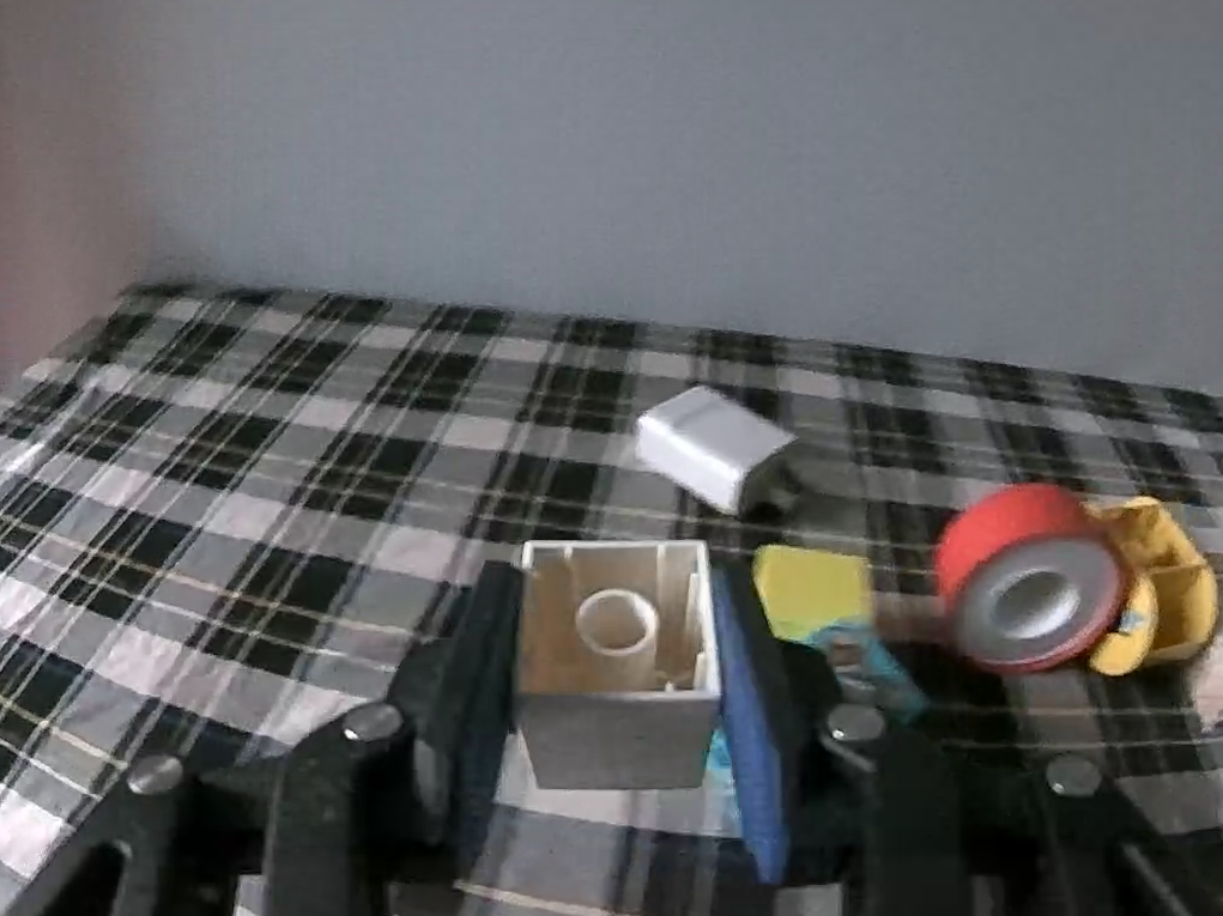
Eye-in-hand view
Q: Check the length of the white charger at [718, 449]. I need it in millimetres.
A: I'd put the white charger at [718, 449] at 59 mm.
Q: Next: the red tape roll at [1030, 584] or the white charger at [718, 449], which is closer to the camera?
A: The red tape roll is closer.
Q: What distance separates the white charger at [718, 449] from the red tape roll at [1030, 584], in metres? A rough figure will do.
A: 0.11 m or so.
